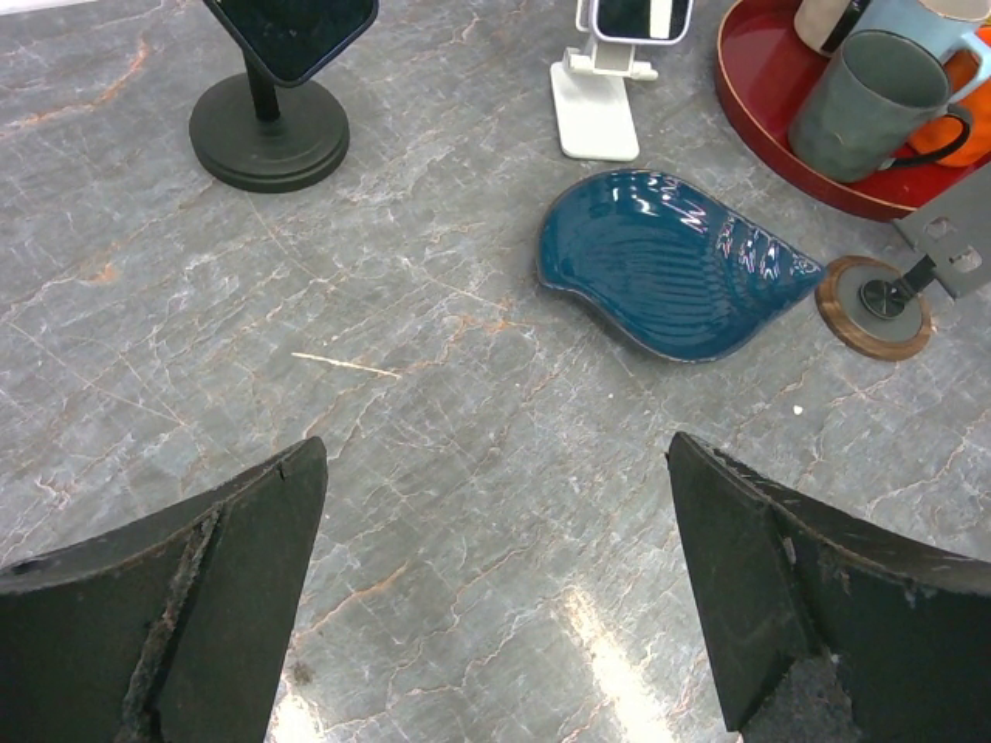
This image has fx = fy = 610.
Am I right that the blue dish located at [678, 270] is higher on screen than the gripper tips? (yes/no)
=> Yes.
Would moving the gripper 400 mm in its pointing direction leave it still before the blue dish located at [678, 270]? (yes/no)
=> no
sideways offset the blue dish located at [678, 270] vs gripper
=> Roughly 13.1 cm right.
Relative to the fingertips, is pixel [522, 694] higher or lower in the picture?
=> In the picture, pixel [522, 694] appears lower than the fingertips.
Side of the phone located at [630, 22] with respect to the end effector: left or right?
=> Right for the phone located at [630, 22].
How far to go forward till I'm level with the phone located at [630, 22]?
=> Around 39.7 cm forward.
